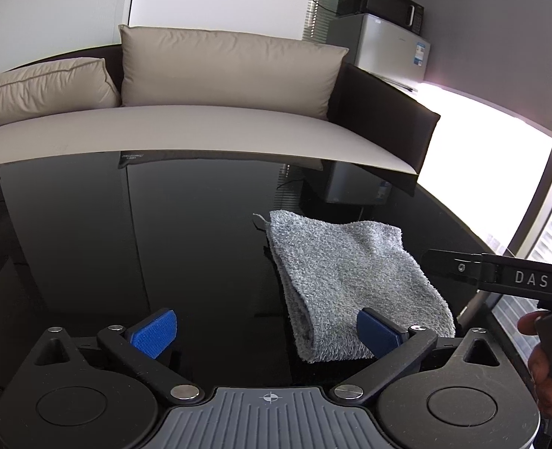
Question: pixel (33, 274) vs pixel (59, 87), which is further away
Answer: pixel (59, 87)

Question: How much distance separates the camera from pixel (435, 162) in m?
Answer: 1.359

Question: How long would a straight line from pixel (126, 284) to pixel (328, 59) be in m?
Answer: 1.230

